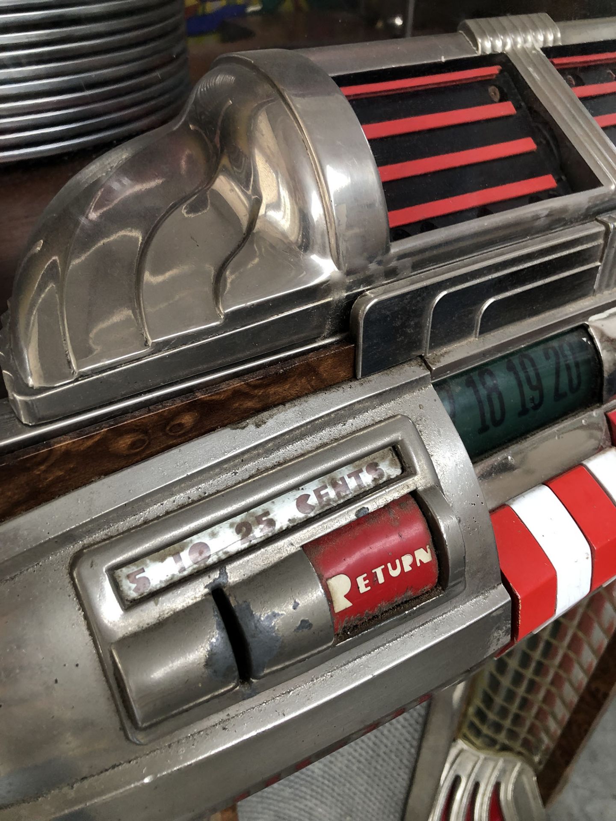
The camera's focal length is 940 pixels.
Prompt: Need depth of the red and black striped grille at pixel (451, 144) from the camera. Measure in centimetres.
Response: 32.2 cm

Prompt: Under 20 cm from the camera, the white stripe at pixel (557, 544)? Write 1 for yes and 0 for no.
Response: 0

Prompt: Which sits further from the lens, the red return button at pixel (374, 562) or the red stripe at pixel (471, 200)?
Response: The red stripe

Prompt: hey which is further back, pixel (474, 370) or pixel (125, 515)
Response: Pixel (474, 370)

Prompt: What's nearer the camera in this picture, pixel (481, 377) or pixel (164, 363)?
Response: Pixel (164, 363)

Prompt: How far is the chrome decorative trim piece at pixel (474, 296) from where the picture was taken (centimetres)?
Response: 30.6 cm

